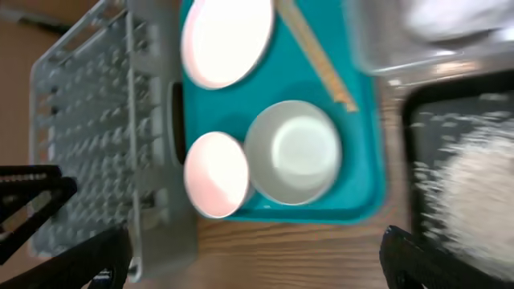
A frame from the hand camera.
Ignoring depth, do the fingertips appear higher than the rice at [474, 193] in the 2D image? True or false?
False
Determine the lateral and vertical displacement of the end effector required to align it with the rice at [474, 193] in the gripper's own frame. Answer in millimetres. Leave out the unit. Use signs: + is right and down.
[202, 70]
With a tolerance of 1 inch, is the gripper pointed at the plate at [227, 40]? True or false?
False
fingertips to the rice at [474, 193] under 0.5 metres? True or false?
True
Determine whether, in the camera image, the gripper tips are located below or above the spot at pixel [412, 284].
Above
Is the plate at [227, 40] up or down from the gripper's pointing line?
up
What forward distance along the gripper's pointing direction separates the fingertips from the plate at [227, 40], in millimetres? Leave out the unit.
376
